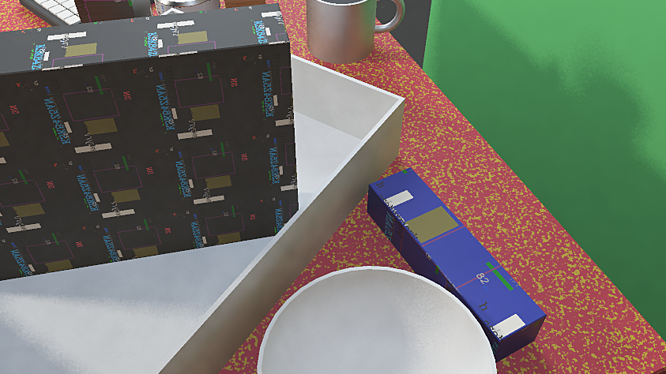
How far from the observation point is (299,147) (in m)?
0.640

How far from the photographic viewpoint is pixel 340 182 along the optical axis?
1.727 feet

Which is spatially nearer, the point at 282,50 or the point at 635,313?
the point at 282,50

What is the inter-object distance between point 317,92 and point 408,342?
0.934ft

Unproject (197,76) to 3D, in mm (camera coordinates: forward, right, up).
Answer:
(416, -93, 75)

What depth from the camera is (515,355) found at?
48.1 cm

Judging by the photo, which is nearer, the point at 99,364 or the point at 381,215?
the point at 99,364

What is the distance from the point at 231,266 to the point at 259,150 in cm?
11.9

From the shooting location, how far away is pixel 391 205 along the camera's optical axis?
53.5 centimetres

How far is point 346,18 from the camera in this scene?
2.302 feet

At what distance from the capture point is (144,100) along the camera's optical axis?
16.57 inches

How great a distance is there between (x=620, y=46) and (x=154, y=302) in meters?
0.742

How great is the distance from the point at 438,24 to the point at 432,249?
3.091ft

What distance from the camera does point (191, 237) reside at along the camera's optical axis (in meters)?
0.534

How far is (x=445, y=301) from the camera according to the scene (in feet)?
1.533

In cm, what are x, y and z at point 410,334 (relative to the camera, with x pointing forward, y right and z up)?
(48.2, 6.1, -11.7)

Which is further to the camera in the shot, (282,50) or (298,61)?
(298,61)

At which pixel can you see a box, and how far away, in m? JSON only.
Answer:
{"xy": [453, 259], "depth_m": 0.495}

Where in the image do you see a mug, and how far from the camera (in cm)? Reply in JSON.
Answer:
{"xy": [345, 22], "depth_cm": 70.5}
